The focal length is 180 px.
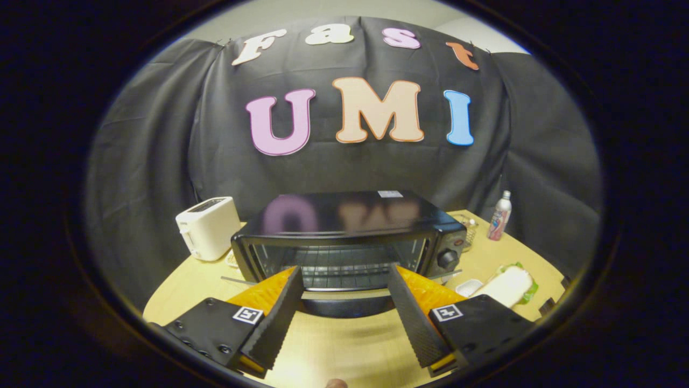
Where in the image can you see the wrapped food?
(508, 285)

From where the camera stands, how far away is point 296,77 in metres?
0.52

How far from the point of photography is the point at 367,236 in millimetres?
203

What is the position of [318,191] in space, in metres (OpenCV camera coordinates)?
(-0.118, -0.046, 0.707)

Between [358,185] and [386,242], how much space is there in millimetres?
519

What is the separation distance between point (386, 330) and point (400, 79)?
2.935 feet

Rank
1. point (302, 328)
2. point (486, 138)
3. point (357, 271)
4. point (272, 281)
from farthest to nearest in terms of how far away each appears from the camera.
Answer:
point (486, 138)
point (357, 271)
point (302, 328)
point (272, 281)

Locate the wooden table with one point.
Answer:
(344, 344)

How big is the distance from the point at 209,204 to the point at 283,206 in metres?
0.38

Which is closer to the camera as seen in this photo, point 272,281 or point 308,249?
point 272,281

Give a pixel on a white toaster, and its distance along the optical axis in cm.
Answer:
(209, 227), 36.7 cm

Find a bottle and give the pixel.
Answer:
[500, 216]

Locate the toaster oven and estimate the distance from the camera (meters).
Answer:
(350, 237), 0.202 meters

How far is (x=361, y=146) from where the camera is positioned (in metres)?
0.65

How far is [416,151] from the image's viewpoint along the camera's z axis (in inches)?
26.21

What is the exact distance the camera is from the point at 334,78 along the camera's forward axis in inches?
20.78

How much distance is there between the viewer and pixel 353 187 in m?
0.71

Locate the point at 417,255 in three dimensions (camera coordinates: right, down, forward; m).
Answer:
(0.109, 0.099, 0.252)

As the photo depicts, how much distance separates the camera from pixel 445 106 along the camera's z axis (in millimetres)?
581

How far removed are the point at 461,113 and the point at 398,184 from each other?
1.665ft

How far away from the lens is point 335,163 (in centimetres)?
66.8

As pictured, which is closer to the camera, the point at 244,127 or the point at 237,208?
the point at 244,127

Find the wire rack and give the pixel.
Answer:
(344, 267)
